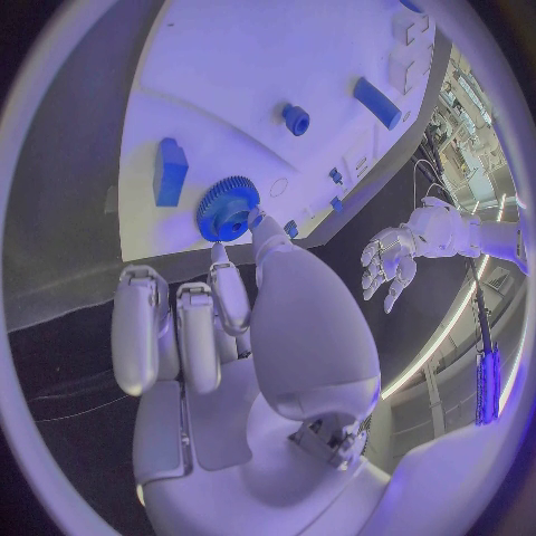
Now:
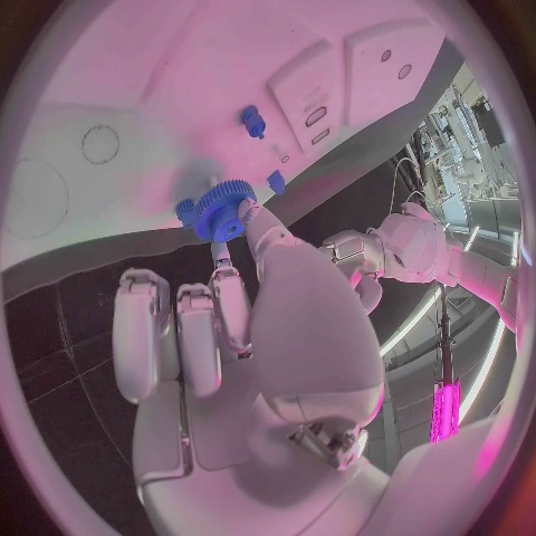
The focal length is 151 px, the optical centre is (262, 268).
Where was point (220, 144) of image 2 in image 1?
[317, 187]
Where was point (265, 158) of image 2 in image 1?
[332, 191]
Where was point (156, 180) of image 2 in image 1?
[286, 208]
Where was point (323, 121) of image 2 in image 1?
[363, 163]
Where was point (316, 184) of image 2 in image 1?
[355, 200]
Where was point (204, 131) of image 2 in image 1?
[314, 181]
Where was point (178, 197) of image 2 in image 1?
[289, 218]
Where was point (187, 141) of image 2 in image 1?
[307, 187]
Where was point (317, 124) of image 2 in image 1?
[361, 166]
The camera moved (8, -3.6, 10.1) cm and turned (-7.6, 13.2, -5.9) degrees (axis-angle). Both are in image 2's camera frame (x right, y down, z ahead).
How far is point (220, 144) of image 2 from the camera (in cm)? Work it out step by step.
Same point in image 1: (317, 187)
Lens distortion: too large to triangulate
Estimated depth ~ 10.5 cm
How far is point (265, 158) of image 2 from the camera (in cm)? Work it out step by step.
Same point in image 1: (332, 191)
Lens distortion: too large to triangulate
Estimated depth ~ 15.3 cm
